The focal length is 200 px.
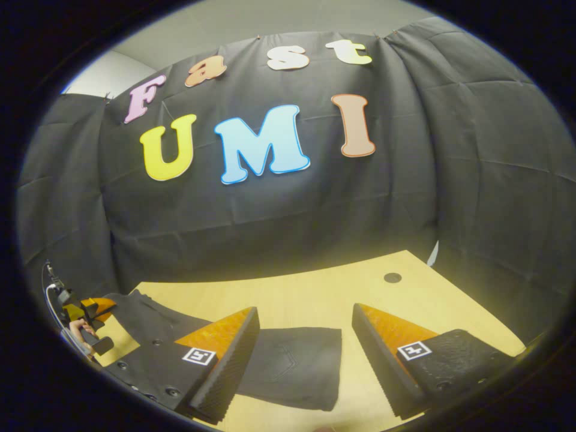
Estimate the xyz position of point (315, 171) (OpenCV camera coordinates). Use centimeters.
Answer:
(9.8, -18.7, 68.2)

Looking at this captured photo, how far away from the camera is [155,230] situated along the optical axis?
0.732 m

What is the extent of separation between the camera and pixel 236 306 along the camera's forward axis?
0.476 m

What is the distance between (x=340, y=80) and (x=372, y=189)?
0.567 metres

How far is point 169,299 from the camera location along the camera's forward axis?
519 millimetres

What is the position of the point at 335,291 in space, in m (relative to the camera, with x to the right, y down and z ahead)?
(0.132, 0.242, 0.492)

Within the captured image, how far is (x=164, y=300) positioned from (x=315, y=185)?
28.99 inches

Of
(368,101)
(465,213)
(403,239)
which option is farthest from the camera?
(403,239)

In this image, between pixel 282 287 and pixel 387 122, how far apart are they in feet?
2.711

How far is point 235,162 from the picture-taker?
682mm

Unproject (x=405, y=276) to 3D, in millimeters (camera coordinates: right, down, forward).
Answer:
(359, 209, 481)

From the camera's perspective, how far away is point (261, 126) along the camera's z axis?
654 mm

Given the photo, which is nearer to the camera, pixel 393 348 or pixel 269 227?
pixel 393 348

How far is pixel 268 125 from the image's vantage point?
0.651 m

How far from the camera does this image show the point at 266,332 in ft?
1.122

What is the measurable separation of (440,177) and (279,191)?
2.185ft

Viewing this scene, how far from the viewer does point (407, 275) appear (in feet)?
1.574

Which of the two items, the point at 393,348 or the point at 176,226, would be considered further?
the point at 176,226

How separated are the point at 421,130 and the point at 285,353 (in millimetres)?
973

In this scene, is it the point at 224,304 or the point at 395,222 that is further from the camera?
the point at 395,222

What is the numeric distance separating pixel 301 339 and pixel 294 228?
1.572 ft

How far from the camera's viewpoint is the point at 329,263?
0.763 meters

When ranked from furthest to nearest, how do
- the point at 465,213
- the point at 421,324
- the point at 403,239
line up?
the point at 403,239 > the point at 465,213 > the point at 421,324
